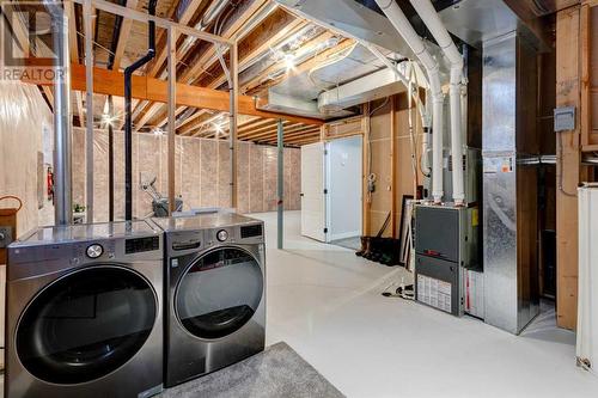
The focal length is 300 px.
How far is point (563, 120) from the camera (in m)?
2.248
